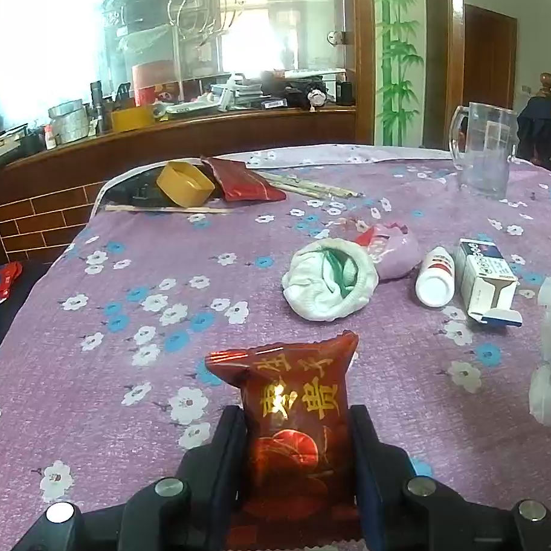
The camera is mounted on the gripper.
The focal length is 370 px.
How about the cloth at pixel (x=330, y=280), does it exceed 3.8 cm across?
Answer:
Yes.
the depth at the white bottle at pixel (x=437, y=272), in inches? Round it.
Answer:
10 in.
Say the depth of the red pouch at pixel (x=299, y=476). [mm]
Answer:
93 mm.
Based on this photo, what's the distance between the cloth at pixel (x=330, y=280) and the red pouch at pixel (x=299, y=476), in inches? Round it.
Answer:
7 in.
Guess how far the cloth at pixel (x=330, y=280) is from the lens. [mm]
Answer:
255 mm.
